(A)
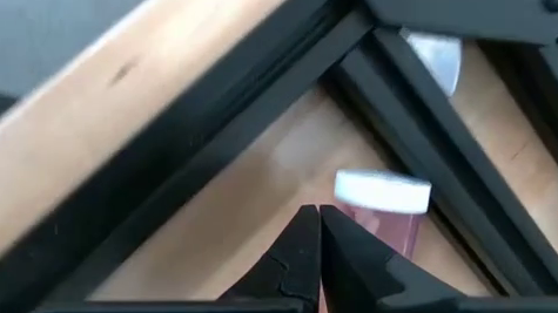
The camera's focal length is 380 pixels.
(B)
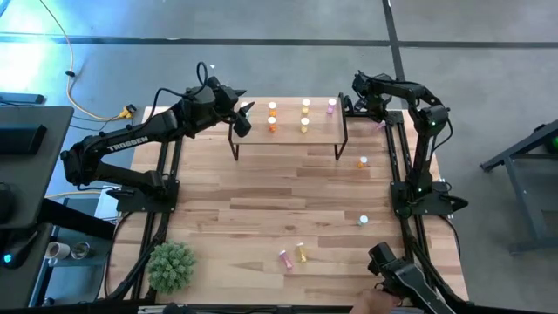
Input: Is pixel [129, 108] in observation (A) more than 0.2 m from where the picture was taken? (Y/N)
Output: N
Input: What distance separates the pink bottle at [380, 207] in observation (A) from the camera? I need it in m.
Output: 0.109 m
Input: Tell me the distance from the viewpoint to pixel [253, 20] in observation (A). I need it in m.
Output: 0.110 m
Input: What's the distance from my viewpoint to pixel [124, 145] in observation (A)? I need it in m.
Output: 0.086 m
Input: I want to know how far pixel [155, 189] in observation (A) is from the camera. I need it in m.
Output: 0.088 m
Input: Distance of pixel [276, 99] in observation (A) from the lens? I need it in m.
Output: 0.094 m
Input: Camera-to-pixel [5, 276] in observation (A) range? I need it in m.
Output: 0.080 m
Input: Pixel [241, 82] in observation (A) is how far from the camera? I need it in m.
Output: 0.090 m
